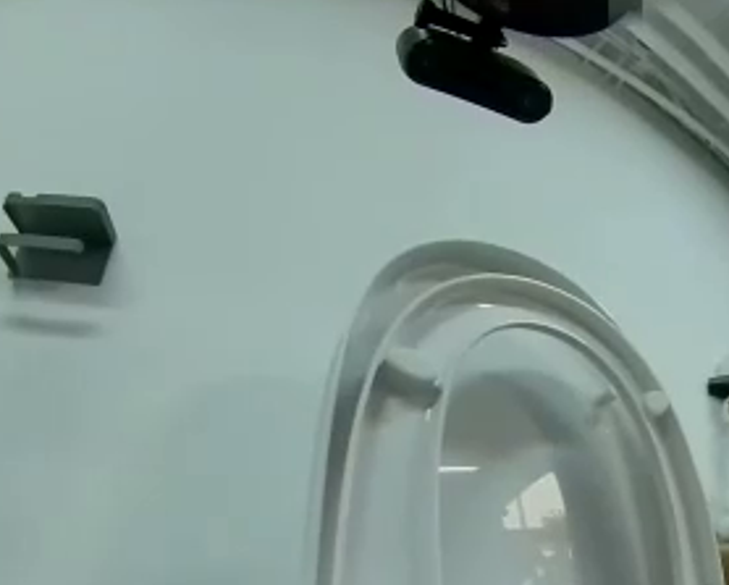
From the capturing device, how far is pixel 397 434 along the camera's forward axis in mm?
264

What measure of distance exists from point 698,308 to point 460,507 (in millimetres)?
1483

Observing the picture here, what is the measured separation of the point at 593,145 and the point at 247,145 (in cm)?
127.9

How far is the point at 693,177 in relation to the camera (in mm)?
1853

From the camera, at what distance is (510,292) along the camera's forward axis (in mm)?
383

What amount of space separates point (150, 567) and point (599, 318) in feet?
2.139

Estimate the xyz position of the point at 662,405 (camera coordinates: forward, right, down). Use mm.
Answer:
(325, 296, 92)

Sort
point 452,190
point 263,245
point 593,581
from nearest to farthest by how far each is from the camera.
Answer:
point 593,581, point 263,245, point 452,190

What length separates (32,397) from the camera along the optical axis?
0.489 metres

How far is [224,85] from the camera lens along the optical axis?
36.98 inches

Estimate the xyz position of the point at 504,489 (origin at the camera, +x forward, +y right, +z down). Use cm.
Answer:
(31.3, 13.0, 17.2)

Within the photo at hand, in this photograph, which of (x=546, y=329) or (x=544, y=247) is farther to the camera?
(x=544, y=247)

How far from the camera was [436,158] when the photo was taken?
3.365 ft

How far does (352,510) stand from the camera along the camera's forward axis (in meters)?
0.225

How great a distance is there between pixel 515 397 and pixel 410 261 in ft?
0.586

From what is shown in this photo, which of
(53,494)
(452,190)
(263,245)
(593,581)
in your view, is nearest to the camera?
(593,581)

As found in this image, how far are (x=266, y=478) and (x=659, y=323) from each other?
47.31 inches

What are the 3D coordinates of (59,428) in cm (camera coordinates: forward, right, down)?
(47.8, -45.6, 16.8)

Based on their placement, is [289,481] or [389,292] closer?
[389,292]

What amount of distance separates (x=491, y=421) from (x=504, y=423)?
0.015 m

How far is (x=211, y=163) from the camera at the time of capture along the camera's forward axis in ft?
2.621

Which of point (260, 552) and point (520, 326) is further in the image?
point (260, 552)

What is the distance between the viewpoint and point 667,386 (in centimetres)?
95.0
